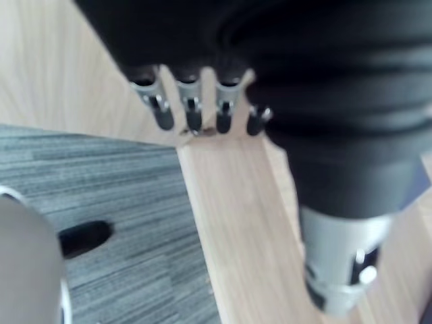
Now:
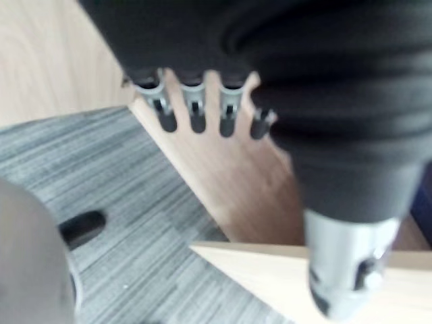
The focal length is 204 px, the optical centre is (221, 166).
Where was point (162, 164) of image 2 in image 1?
[183, 207]
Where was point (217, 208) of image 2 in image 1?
[217, 270]
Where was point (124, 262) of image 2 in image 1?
[108, 296]
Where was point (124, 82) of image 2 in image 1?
[183, 132]
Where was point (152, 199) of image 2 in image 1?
[161, 239]
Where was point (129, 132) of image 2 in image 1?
[167, 169]
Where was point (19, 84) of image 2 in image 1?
[103, 110]
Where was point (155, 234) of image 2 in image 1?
[149, 277]
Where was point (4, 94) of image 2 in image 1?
[86, 113]
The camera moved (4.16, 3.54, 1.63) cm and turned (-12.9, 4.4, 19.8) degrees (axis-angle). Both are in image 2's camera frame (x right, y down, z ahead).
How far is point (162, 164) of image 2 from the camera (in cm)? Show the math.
In image 1: (183, 207)
Lens distortion: small
Without the rotation = (183, 207) rotated by (12.9, -4.4, -19.8) degrees = (176, 175)
Parallax in x = 176 - 162 = 14 px
Pixels from centre = 176 - 221 = -45 px
Depth = (focal length * move right - pixels from centre * move ahead) / parallax = (204 * 4.16 - (-45) * 1.63) / 14 = (848.64 - (-73.35)) / 14 = 921.99 / 14 = 65.9 cm
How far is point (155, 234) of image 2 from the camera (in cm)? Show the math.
In image 1: (149, 277)
Lens distortion: small
Without the rotation = (149, 277) rotated by (12.9, -4.4, -19.8) degrees = (171, 244)
Parallax in x = 171 - 155 = 16 px
Pixels from centre = 171 - 221 = -50 px
Depth = (focal length * move right - pixels from centre * move ahead) / parallax = (204 * 4.16 - (-50) * 1.63) / 16 = (848.64 - (-81.5)) / 16 = 930.14 / 16 = 58.1 cm
